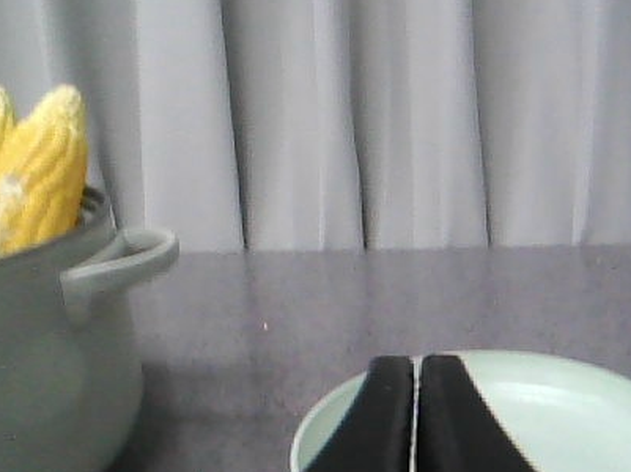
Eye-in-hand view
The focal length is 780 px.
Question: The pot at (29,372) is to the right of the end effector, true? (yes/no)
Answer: no

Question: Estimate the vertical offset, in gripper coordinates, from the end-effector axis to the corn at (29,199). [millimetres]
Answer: Go 56 millimetres down.

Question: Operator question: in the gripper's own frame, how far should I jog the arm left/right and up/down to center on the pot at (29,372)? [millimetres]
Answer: Go 164 millimetres left and 108 millimetres down.

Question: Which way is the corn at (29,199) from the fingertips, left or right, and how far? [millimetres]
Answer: It comes to 187 millimetres left.

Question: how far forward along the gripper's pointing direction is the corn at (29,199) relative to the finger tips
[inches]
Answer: Roughly 10.1 inches.

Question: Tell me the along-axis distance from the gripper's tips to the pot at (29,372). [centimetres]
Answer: Approximately 18.5 centimetres.

